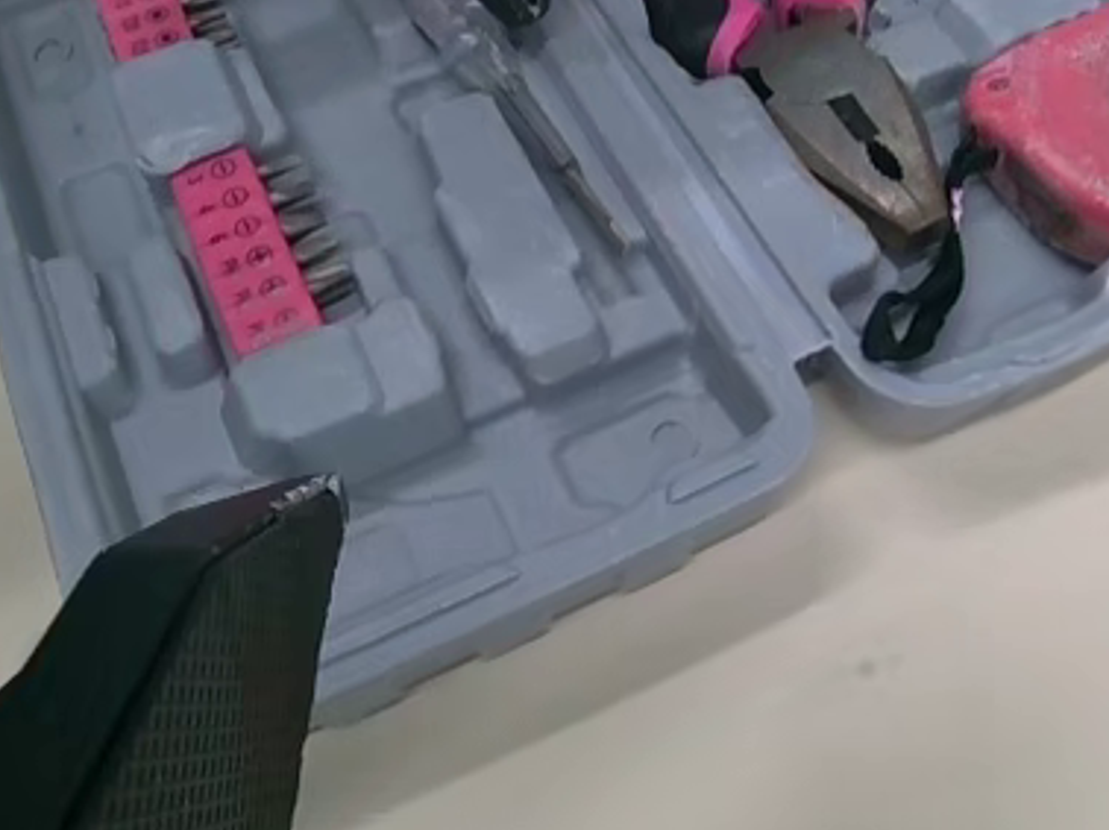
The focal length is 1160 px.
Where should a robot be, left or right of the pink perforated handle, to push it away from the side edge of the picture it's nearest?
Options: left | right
left
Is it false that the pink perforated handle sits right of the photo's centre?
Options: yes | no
yes
